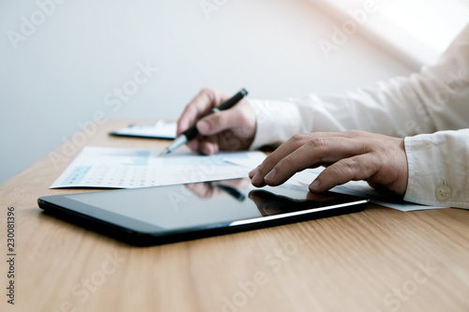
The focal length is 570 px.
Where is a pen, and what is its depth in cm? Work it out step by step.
Location: (193, 128)
Edges: (158, 156), (247, 91)
Apparent size = √((247 − 158)² + (156 − 91)²) = 110 px
Actual size ≈ 12.9 cm
Distance = focal length × actual size / apparent size = 570 × 12.9 / 110 = 66.8 cm
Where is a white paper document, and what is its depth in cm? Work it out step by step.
Location: (152, 167)
Edges: (51, 185), (264, 157)
Apparent size = √((264 − 51)² + (185 − 157)²) = 215 px
Actual size ≈ 20.7 cm
Distance = focal length × actual size / apparent size = 570 × 20.7 / 215 = 54.9 cm
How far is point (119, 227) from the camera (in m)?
0.362
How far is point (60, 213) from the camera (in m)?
0.392
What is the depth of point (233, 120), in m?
0.682
